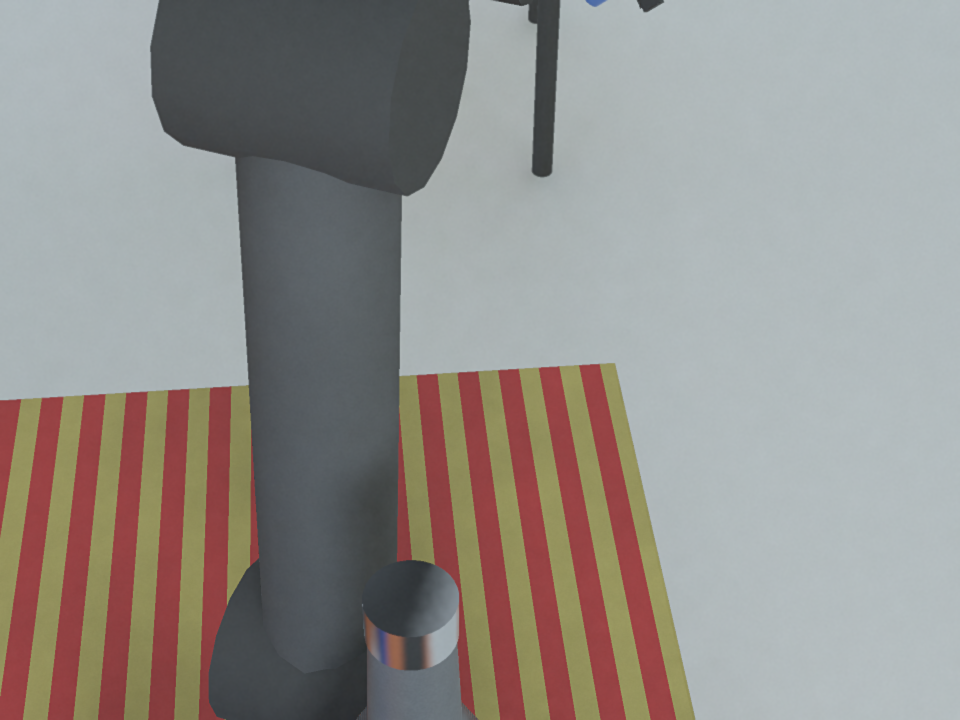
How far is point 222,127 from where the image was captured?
48.0cm

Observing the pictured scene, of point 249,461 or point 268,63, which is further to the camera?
point 249,461

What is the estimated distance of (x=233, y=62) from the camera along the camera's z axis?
465mm

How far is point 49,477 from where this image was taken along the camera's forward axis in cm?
94.2

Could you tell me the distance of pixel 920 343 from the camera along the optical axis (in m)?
1.95

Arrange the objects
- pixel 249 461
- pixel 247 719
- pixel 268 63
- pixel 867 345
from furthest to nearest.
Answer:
pixel 867 345 > pixel 249 461 > pixel 247 719 > pixel 268 63

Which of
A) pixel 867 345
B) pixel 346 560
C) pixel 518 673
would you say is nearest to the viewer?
pixel 346 560

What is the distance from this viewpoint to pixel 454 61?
50.2 centimetres

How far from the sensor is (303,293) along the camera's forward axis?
517 mm

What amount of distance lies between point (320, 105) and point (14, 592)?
1.664 feet

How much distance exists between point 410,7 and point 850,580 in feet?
4.39

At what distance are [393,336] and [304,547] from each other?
9.1 cm

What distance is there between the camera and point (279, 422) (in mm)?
554

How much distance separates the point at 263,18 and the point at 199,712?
464 millimetres

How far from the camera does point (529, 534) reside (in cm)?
91.3

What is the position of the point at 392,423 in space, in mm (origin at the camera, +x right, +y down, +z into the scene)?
(-31, 22, 573)

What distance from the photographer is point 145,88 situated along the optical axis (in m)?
2.33

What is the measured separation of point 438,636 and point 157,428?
51.0 centimetres

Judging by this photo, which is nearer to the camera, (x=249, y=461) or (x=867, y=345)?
(x=249, y=461)

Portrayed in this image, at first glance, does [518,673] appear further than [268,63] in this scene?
Yes

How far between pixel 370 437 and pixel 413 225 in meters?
1.56

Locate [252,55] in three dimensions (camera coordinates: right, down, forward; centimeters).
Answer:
(-6.5, -8.7, 46.3)

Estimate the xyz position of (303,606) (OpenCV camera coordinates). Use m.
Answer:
(-0.066, 0.092, 0.606)
